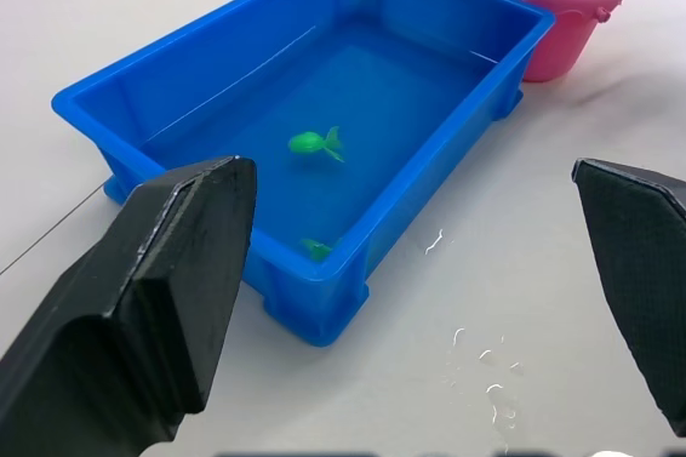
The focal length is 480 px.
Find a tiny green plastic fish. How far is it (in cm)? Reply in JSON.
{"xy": [308, 143], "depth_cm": 27.9}
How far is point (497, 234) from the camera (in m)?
0.27
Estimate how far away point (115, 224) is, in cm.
6.4
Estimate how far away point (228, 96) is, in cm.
29.9
